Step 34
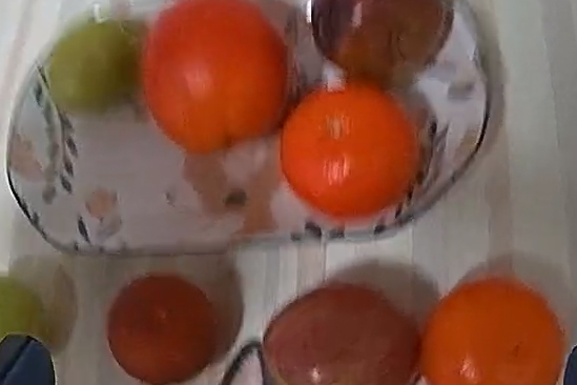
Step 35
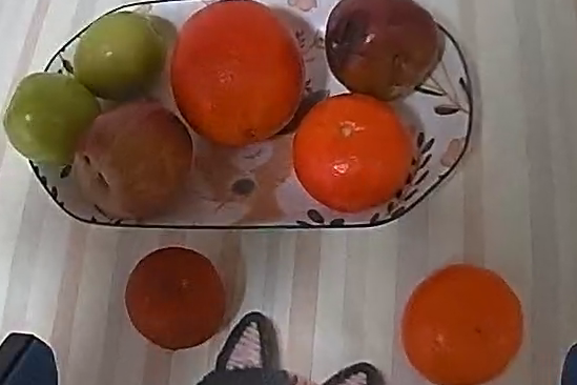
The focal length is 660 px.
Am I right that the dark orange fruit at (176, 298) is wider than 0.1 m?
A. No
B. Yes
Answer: A. No
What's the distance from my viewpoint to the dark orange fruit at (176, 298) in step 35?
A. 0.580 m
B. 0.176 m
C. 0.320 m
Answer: C. 0.320 m
